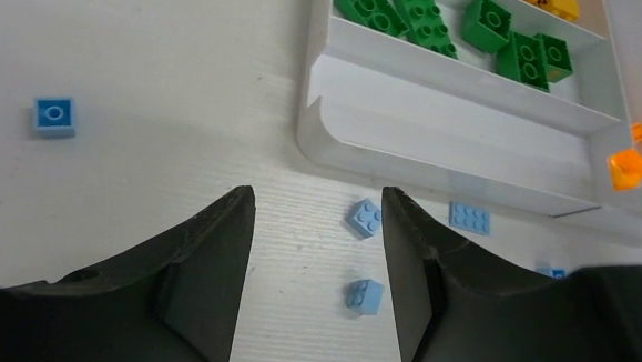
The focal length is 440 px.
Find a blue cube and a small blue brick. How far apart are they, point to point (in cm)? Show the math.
Blue cube: at (53, 122), depth: about 19.6 cm
Small blue brick: at (364, 300), depth: about 22.4 cm
Gap across the image: about 16.9 cm
Depth gap = 22.4 - 19.6 = 2.8 cm
Distance = sqrt(gap across the image^2 + depth gap^2) = sqrt(16.9^2 + 2.8^2) = 17.1 cm
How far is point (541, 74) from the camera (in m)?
0.336
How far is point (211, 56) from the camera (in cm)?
24.8
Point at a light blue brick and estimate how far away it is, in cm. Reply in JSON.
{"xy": [364, 217], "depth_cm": 24.5}
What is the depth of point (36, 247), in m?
0.184
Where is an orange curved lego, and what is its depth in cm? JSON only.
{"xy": [630, 167], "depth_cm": 35.8}
